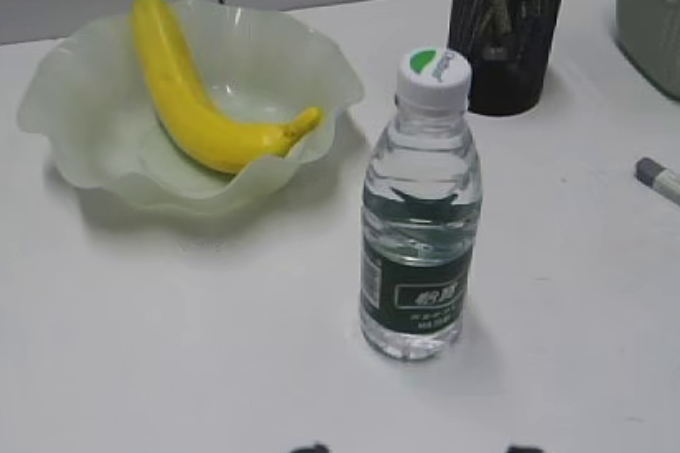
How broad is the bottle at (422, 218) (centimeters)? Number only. 5.7
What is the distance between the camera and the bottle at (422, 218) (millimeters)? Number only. 374
